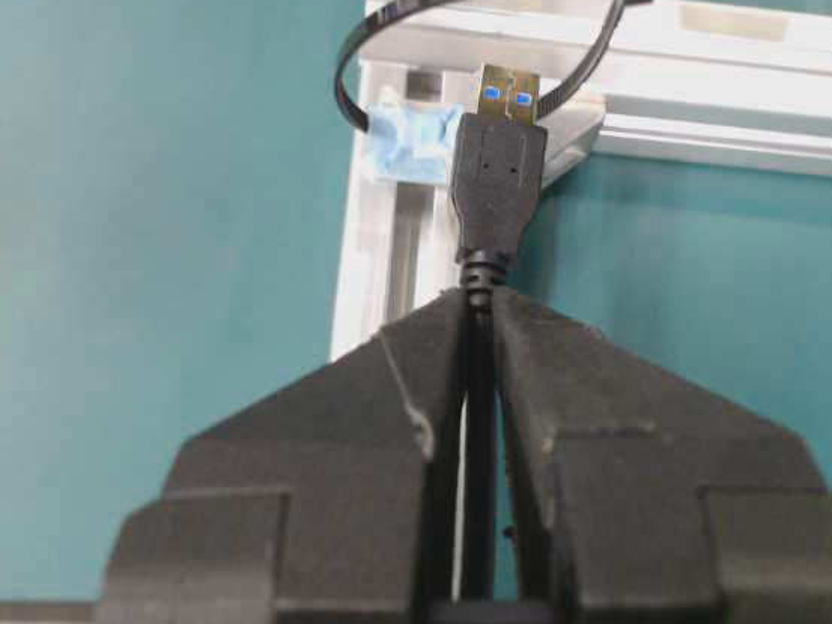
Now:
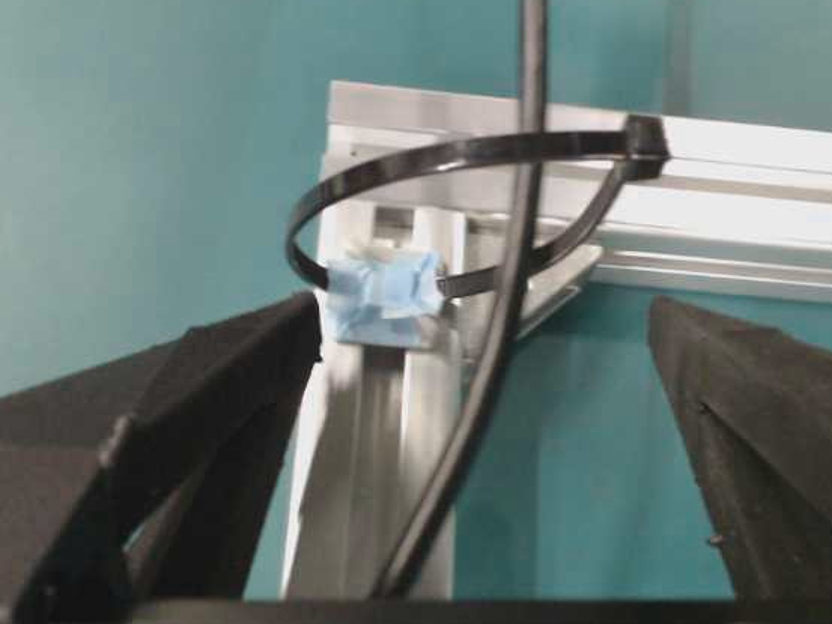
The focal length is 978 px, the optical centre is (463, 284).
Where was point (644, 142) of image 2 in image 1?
out of view
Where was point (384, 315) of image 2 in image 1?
[415, 155]
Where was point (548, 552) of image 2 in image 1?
hidden
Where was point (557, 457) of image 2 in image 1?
[565, 300]
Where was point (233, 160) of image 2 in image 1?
[279, 42]
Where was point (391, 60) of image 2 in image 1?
out of view
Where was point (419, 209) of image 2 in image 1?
[445, 73]
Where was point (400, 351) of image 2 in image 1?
[430, 188]
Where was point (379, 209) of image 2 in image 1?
[411, 73]
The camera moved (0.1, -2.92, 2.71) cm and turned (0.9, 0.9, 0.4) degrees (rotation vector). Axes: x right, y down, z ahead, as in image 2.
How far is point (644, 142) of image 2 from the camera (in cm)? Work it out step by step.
In image 1: out of view, so can't triangulate
Estimated depth ≈ 13.2 cm
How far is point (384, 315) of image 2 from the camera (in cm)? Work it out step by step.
In image 1: (415, 155)
Lens distortion: small
Without the rotation = (415, 155) rotated by (-0.9, -0.9, -0.4) degrees = (399, 171)
Disparity in y = 171 - 315 = -144 px
Pixels from centre = 171 - 284 = -113 px
Depth = (focal length * move down - pixels from centre * move ahead) / disparity = (978 * (-2.92) - (-113) * 2.71) / (-144) = (-2855.76 - (-306.23)) / (-144) = -2549.53 / (-144) = 17.7 cm
